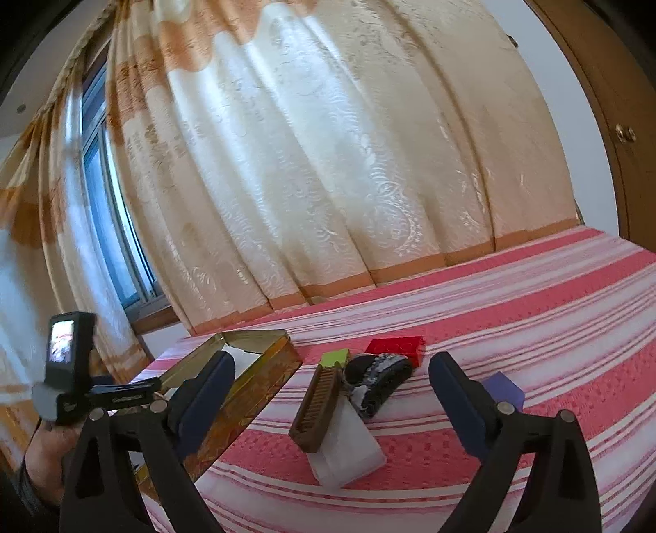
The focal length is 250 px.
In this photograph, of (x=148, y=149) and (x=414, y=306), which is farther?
(x=148, y=149)

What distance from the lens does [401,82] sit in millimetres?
342

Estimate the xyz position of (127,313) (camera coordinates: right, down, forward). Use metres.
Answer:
(-0.945, 0.142, 0.880)

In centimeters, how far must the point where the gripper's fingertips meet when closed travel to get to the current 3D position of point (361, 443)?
8.7

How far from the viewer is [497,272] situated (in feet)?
1.162

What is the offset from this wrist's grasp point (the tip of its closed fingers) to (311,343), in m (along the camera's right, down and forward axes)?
(-0.032, 0.059, 0.261)

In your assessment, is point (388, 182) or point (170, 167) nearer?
point (388, 182)

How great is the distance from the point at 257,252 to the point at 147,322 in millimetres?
702

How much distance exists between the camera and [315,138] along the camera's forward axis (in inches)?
16.85

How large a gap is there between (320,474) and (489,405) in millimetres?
139

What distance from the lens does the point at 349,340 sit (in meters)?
0.357

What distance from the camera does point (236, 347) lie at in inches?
17.14

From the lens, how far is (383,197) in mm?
438

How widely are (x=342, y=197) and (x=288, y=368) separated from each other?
0.325 m

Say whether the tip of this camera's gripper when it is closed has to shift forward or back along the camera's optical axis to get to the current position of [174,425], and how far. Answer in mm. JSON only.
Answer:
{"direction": "back", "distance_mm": 72}

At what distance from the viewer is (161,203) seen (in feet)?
1.710

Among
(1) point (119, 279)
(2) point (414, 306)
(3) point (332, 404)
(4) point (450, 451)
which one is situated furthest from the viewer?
(1) point (119, 279)

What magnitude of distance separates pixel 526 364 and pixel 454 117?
0.418 metres

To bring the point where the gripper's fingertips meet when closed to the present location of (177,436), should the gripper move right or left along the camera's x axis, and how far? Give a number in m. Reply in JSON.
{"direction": "left", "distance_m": 0.049}

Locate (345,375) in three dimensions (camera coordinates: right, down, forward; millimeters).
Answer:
(14, 86, 225)

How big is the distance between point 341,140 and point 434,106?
0.187m

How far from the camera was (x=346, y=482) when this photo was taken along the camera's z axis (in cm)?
14.1

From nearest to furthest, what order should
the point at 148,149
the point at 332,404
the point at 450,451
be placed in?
the point at 450,451
the point at 332,404
the point at 148,149

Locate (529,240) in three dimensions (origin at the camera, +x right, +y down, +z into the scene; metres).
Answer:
(0.408, -0.087, 0.397)

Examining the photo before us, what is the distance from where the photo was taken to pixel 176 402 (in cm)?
6.8

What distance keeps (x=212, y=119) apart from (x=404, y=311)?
597mm
